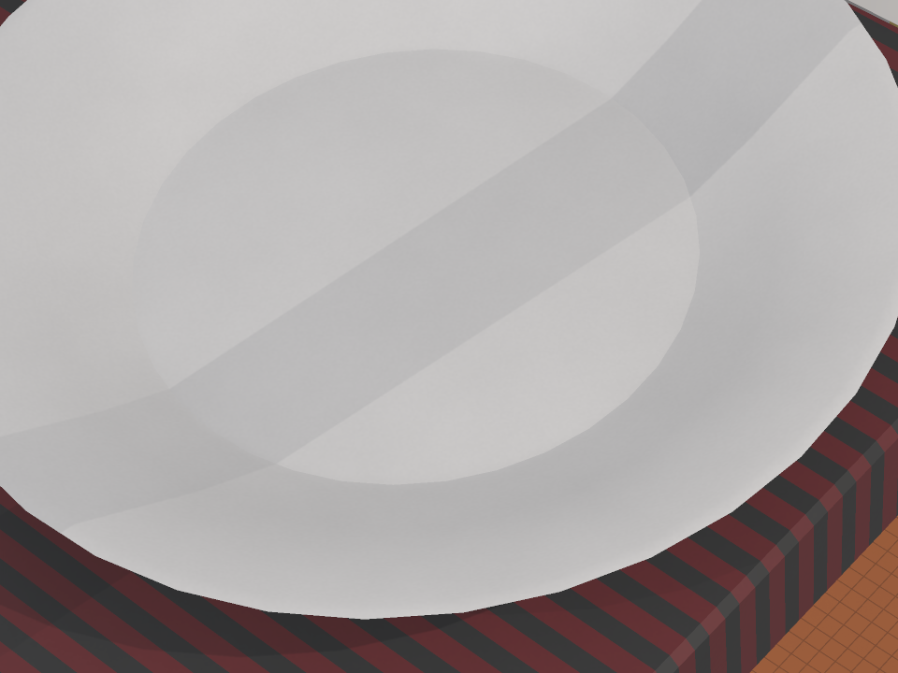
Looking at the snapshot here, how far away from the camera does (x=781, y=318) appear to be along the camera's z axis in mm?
609

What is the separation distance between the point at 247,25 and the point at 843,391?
16.3cm

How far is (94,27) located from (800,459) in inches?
6.92

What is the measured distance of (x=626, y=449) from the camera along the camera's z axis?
59.8cm

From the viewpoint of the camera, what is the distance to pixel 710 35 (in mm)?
657

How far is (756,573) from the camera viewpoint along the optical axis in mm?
589

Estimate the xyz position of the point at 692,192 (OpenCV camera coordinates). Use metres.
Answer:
(0.049, -0.029, 0.642)

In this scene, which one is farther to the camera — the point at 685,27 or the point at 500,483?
the point at 685,27

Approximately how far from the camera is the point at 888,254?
60.5 centimetres

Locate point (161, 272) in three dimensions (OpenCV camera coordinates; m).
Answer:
(-0.057, -0.013, 0.641)

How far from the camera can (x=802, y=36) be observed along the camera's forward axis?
646mm

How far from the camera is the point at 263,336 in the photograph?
0.628 metres

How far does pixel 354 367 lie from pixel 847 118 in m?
0.109

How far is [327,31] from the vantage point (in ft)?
2.215

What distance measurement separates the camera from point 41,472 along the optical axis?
1.941 feet

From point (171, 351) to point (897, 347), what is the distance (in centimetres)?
14.0

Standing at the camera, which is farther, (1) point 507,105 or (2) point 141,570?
(1) point 507,105

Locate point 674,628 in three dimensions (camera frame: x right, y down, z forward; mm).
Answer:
(41, 53, 582)

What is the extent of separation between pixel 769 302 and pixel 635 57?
0.240 ft

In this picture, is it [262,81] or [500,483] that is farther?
[262,81]

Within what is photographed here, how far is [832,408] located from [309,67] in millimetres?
150
